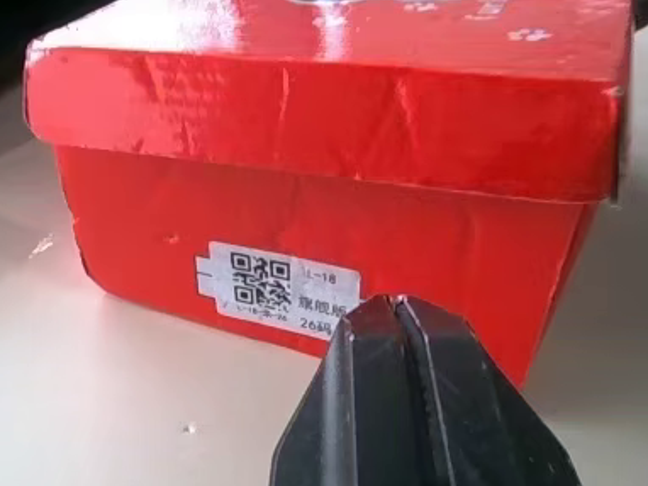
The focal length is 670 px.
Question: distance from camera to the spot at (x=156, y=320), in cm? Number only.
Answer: 18.5

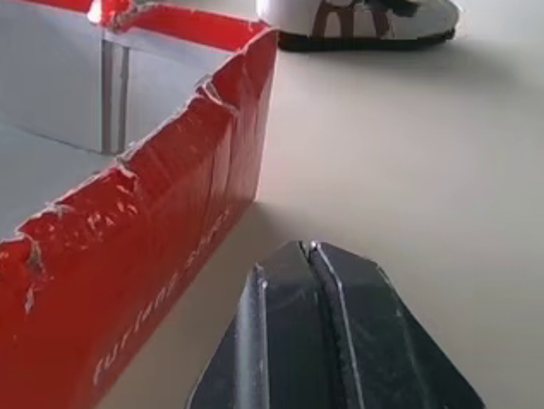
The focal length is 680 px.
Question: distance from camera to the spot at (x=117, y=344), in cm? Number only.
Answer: 15.4

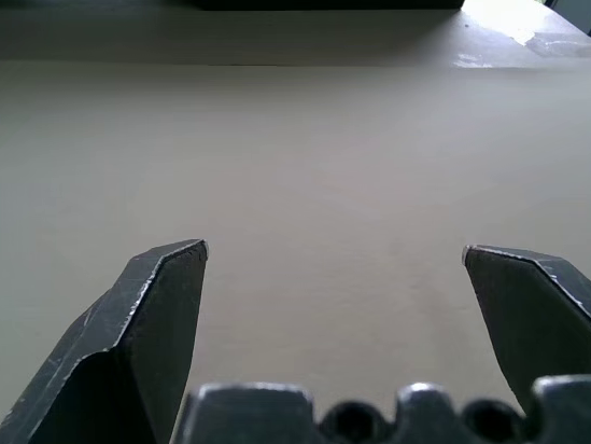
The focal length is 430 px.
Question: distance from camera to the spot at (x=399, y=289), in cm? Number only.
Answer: 16.4

